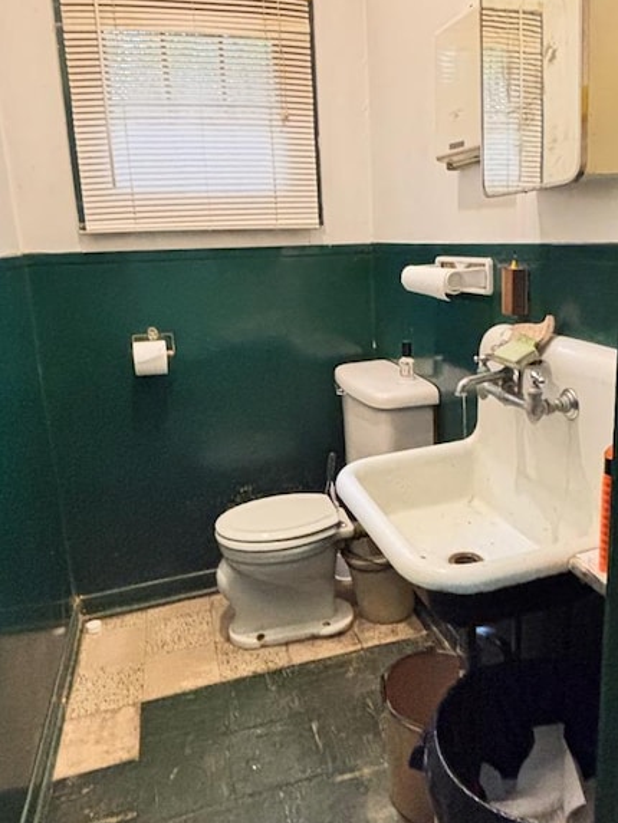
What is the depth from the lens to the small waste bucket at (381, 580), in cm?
204.9
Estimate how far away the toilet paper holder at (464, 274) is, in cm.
152.7
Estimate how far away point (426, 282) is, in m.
1.635
